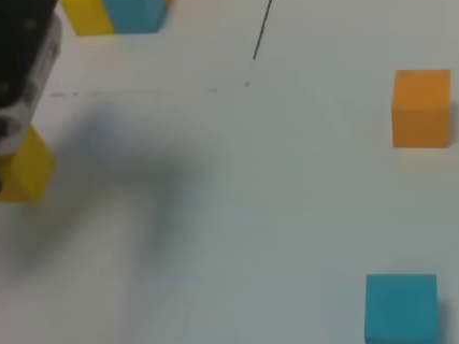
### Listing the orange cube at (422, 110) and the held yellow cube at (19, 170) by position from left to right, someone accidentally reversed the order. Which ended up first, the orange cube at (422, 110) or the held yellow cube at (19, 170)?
The orange cube.

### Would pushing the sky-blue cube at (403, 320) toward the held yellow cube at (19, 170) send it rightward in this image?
No.

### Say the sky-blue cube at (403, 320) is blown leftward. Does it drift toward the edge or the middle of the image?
The middle.

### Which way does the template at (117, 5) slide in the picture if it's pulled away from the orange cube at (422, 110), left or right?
Left.

